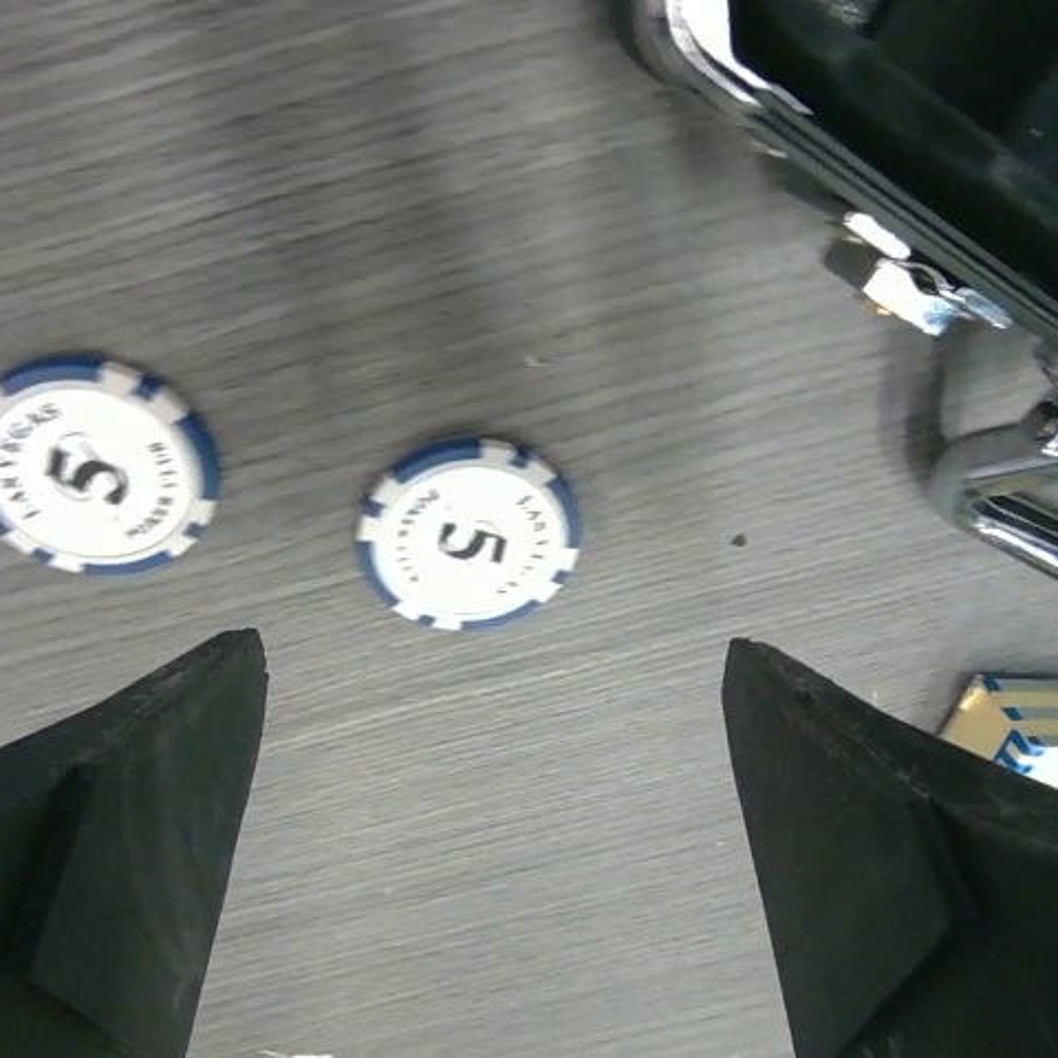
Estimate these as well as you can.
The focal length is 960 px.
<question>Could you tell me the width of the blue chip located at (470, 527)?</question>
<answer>4.0 centimetres or so.</answer>
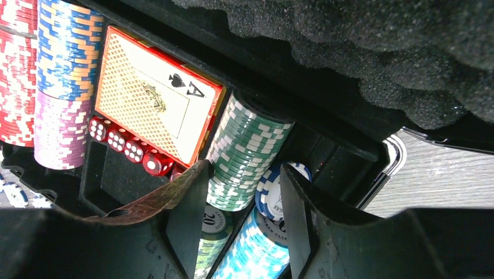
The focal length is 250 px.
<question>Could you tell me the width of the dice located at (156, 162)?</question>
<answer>2.2 centimetres or so.</answer>
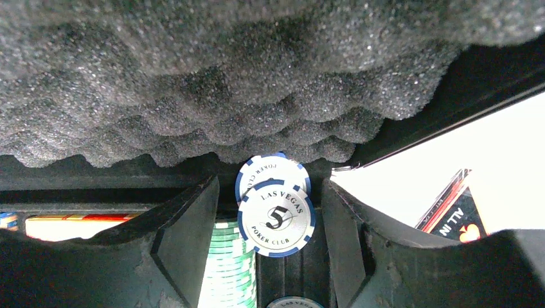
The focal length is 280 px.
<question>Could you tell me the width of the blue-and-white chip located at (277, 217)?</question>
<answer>3.6 centimetres or so.</answer>
